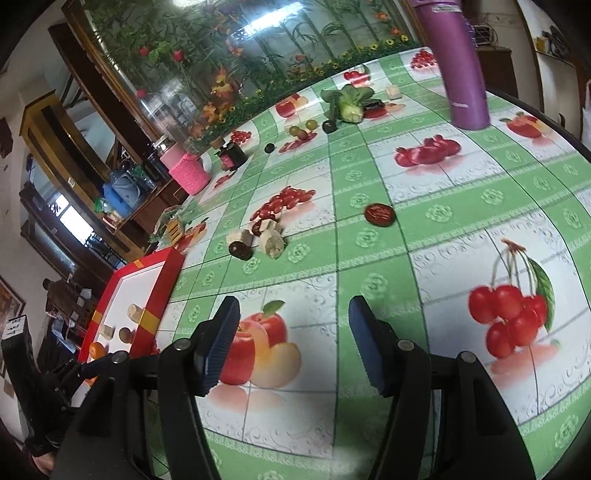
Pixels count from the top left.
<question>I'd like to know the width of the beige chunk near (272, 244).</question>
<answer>2.9 centimetres</answer>
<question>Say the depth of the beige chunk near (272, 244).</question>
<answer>22.4 centimetres</answer>
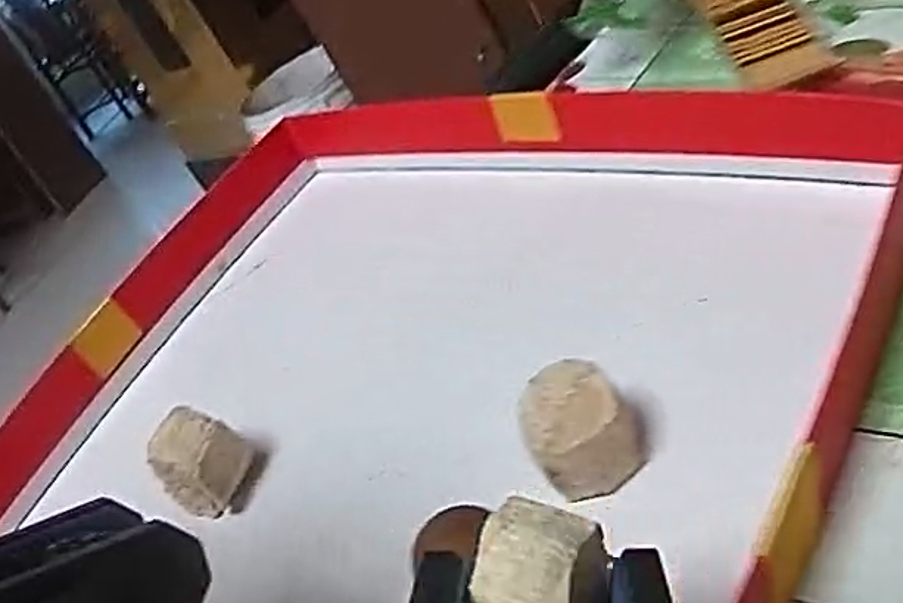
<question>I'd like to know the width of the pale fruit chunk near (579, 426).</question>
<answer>2.3 centimetres</answer>
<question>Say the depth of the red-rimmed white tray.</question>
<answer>29.7 centimetres</answer>
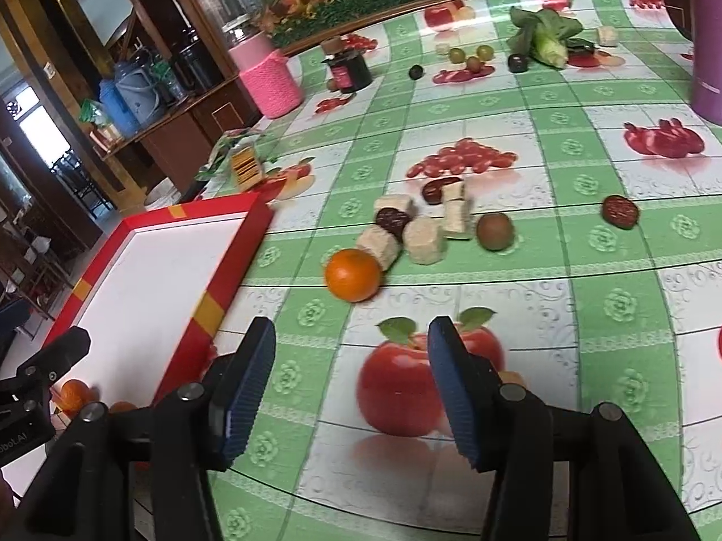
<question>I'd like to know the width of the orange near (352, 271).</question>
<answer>3.5 centimetres</answer>
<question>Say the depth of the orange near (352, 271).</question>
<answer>20.8 centimetres</answer>
